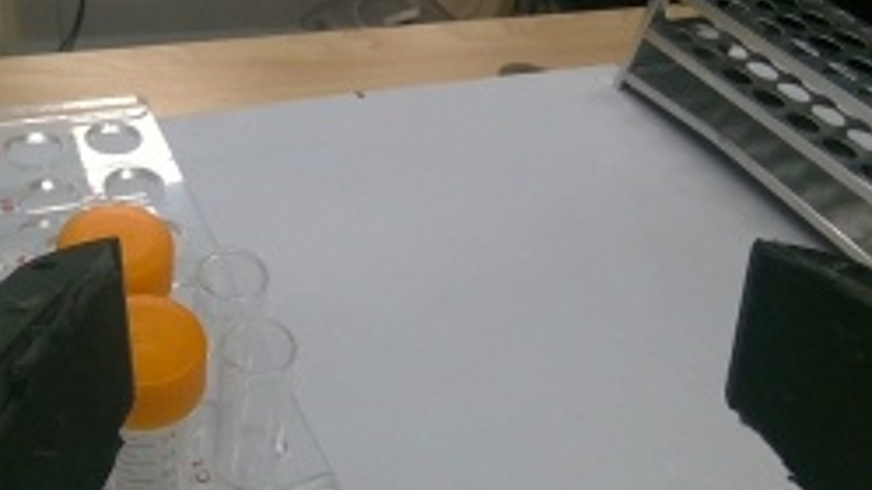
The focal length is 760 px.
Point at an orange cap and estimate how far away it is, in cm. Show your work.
Pixel: (148, 236)
Opposite edges: (79, 213), (170, 272)
Size in pixels = √((170 - 79)² + (272 - 213)²) = 108 px
True size ≈ 2.0 cm
Distance = focal length × true size / size in pixels = 760 × 2.0 / 108 = 14.1 cm
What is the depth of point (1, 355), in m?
0.070
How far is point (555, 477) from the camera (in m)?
0.264
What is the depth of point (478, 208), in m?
0.366
